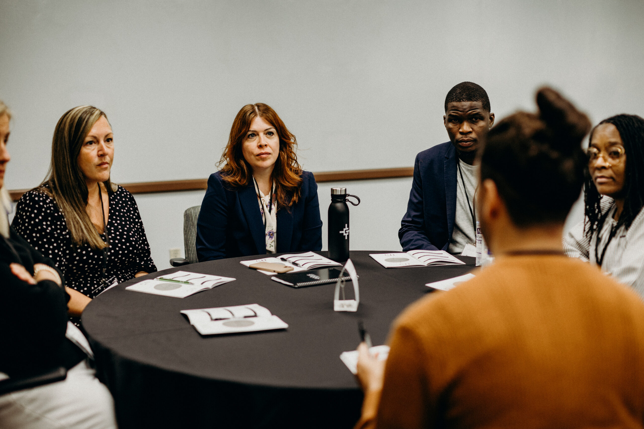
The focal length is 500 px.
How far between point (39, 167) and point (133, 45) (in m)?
1.02

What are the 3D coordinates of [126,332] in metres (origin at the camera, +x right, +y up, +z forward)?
(-0.51, -0.31, 1.31)

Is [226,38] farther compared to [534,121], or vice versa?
[226,38]

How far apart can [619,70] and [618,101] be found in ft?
0.91

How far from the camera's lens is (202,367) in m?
1.09

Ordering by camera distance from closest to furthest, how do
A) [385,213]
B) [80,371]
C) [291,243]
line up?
1. [80,371]
2. [291,243]
3. [385,213]

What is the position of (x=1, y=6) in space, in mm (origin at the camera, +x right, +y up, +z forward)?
(-1969, 1278, 3059)

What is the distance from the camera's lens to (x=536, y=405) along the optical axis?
653 mm

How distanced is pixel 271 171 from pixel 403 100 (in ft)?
6.24

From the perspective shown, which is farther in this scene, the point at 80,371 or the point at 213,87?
the point at 213,87

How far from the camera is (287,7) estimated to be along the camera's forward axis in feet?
12.2

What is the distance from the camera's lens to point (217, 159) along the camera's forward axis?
372cm

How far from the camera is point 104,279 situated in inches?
86.9

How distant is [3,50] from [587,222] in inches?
133

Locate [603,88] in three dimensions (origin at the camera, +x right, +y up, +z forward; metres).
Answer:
(2.60, 1.16, 4.60)

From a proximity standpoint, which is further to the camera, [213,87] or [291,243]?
[213,87]

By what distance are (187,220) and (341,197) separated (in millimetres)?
1213

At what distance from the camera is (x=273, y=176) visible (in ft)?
8.66

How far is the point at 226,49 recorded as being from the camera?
3.60 m

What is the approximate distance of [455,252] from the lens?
8.54ft

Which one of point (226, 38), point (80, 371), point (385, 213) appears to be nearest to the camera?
point (80, 371)

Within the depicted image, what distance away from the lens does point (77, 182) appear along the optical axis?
2205 millimetres

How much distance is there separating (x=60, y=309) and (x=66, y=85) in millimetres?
2414
